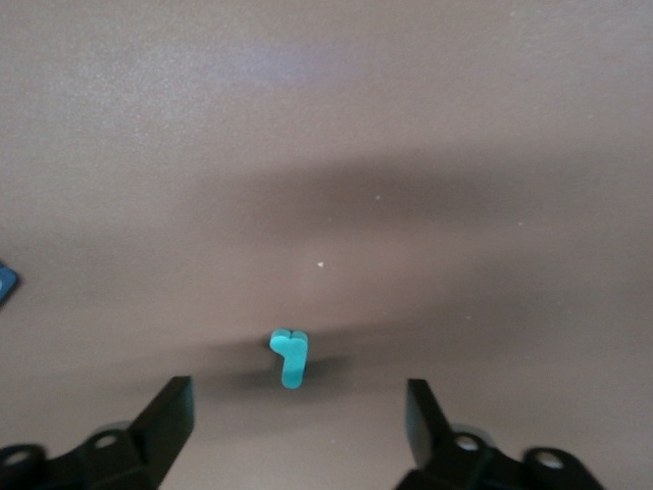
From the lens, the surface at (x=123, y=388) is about 0.181 m away.
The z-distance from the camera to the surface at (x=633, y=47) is 0.154 m.
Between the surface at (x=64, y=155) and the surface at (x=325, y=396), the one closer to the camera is the surface at (x=64, y=155).
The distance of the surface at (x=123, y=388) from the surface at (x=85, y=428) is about 0.029 m.
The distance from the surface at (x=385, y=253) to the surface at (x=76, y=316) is 0.137 m.
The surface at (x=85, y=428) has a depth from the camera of 0.185 m.
